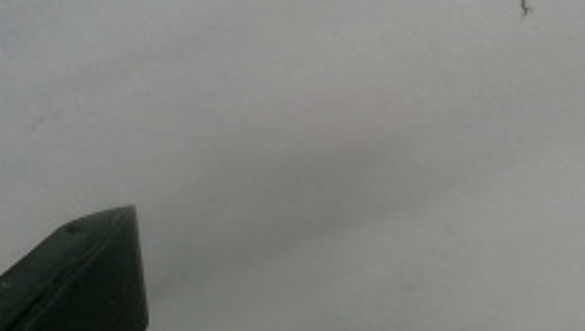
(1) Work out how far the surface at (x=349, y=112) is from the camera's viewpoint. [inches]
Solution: 5.9 in or so.
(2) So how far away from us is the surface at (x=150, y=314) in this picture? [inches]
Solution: About 6.0 in from the camera.
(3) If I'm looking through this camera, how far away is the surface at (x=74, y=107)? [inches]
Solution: About 5.7 in from the camera.
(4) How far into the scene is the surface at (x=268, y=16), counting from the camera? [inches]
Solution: 5.8 in, roughly.
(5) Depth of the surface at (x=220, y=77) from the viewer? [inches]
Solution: It's 5.8 in away.
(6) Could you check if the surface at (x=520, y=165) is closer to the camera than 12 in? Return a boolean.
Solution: true
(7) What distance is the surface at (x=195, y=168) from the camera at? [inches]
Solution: 5.9 in, roughly.
